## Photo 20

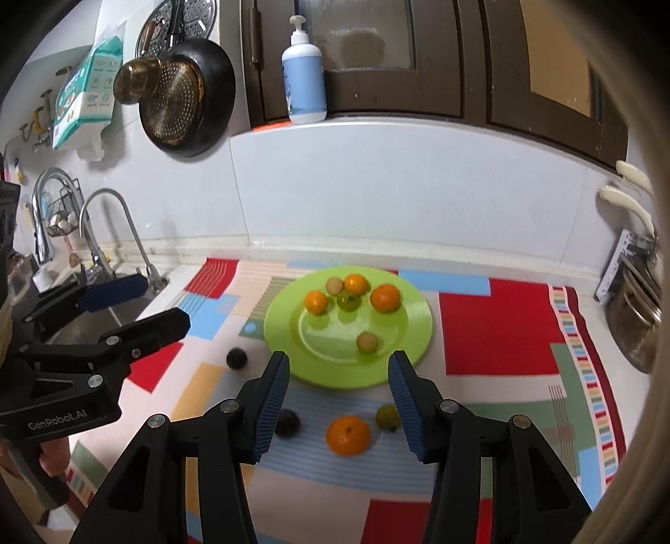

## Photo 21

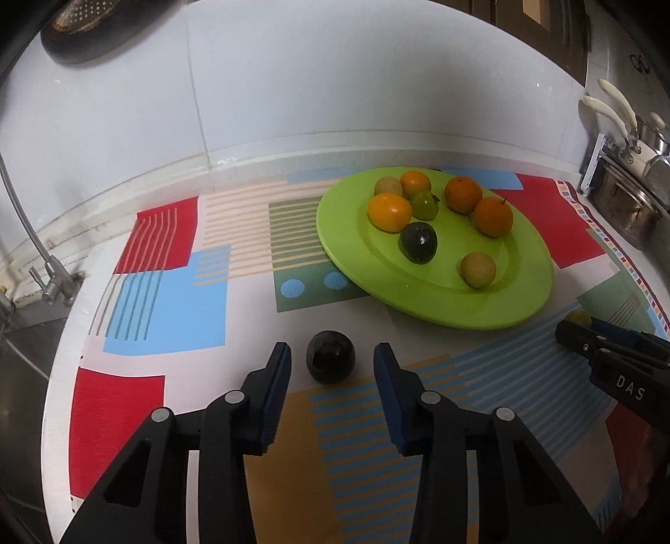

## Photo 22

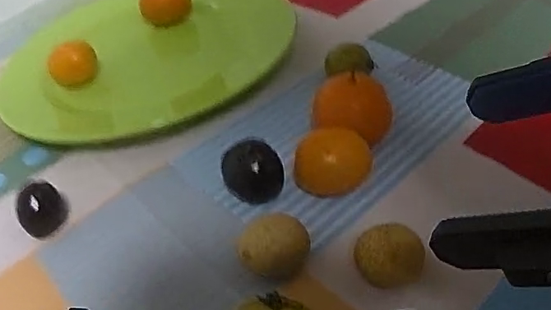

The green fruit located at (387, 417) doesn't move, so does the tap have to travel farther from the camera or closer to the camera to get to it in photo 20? Closer.
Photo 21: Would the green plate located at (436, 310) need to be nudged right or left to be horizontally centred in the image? Left.
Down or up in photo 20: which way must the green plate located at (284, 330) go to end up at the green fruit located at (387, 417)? Down.
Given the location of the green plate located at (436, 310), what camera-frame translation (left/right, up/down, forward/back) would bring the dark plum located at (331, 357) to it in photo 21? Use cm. 6.1 centimetres right, 2.0 centimetres up, 2.2 centimetres forward.
